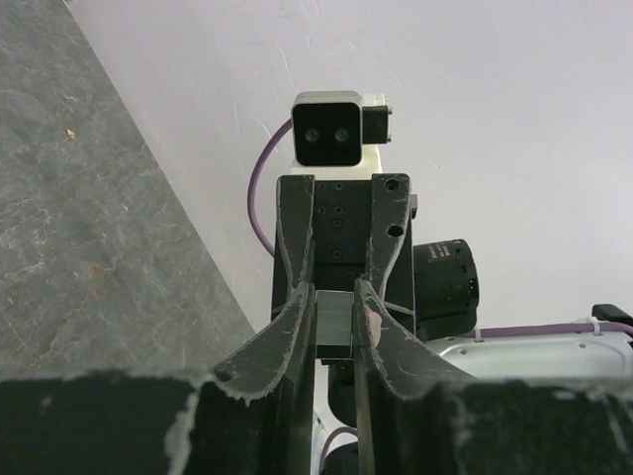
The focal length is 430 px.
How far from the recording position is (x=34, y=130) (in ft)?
1.418

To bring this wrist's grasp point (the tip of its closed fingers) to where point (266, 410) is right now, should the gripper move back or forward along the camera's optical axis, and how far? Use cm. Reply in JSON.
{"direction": "back", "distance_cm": 10.4}

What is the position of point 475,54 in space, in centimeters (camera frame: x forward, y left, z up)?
(61.1, -23.2, 26.7)

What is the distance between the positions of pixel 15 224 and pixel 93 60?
0.383m

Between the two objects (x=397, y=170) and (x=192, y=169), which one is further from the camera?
(x=192, y=169)

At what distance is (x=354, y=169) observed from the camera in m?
0.271

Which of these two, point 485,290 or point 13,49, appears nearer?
point 13,49

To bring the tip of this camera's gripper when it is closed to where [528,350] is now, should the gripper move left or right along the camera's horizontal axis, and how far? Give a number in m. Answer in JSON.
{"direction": "right", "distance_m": 0.158}

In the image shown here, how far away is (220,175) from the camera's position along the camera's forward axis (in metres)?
0.689

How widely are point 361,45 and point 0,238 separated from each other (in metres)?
0.519

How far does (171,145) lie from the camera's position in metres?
0.692

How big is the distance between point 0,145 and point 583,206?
71.2 centimetres

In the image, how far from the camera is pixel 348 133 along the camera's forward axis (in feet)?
0.857

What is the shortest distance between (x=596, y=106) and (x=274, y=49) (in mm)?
482

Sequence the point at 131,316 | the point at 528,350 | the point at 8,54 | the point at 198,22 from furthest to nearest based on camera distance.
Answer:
the point at 198,22, the point at 8,54, the point at 131,316, the point at 528,350

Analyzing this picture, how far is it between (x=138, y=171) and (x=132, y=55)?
228 millimetres

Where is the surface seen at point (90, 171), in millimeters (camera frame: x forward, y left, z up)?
(486, 249, 73)

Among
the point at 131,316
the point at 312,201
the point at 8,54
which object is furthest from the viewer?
the point at 8,54

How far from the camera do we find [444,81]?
0.623 meters

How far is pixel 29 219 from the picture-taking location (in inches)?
14.45

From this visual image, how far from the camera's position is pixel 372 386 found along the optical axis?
7.0 cm

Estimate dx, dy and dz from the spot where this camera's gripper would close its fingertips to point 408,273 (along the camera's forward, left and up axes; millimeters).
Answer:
(72, -42, 0)

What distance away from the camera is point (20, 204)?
0.367 m

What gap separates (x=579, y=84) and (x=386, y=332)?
0.658 meters

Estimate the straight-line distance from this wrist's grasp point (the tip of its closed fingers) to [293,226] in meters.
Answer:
0.079

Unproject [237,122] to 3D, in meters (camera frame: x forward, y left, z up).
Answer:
(0.676, 0.122, 0.180)

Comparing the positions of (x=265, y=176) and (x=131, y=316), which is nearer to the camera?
(x=131, y=316)
